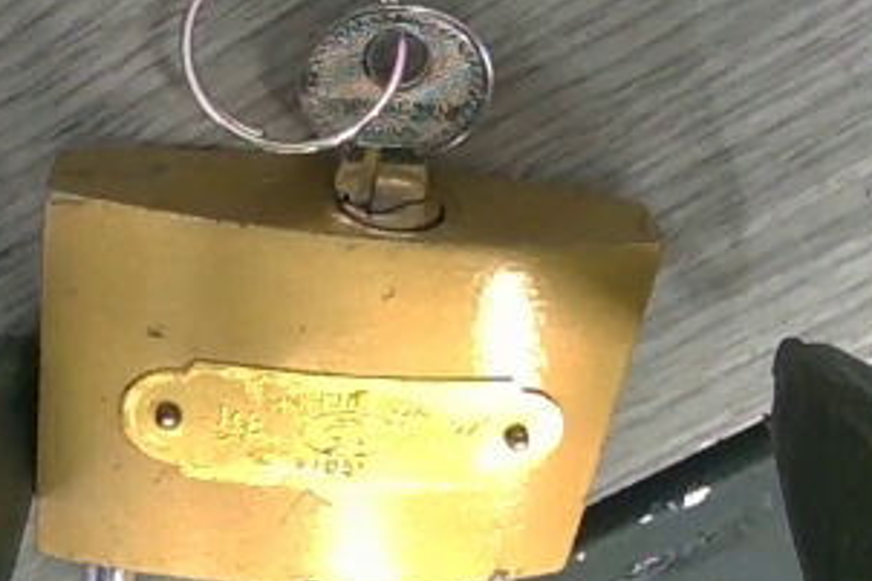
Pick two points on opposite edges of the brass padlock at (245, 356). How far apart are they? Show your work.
True span: about 6.9 cm
Edges: (46, 217), (553, 571)
Span in the image = sqrt((553 - 46)^2 + (571 - 217)^2) = 618 px
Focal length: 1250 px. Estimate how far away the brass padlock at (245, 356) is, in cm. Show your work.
Depth = focal length * true span / span in the image = 1250 * 6.9 / 618 = 14.0 cm
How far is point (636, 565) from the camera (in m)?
0.18
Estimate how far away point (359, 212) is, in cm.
13.1
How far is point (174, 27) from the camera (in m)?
0.13
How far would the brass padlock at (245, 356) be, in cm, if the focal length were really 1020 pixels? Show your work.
Depth = focal length * true span / span in the image = 1020 * 6.9 / 618 = 11.4 cm
